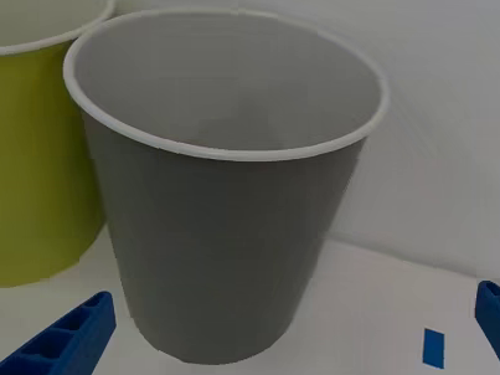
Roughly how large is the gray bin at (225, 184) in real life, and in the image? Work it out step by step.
Real size: about 25.8 cm
Edge pixels: (127, 302), (258, 12)
Size in the image = sqrt((258 - 127)^2 + (302 - 12)^2) = 318 px
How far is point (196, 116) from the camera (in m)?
0.434
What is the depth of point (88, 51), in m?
0.320
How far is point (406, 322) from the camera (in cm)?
45.9
